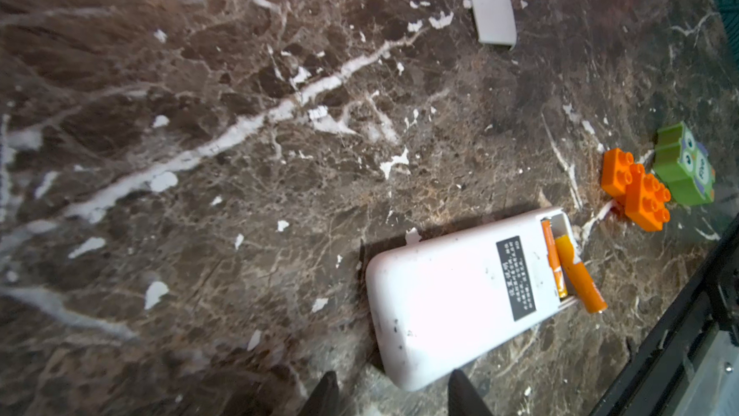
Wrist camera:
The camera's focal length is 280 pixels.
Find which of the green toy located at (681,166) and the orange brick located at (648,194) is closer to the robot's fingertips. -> orange brick
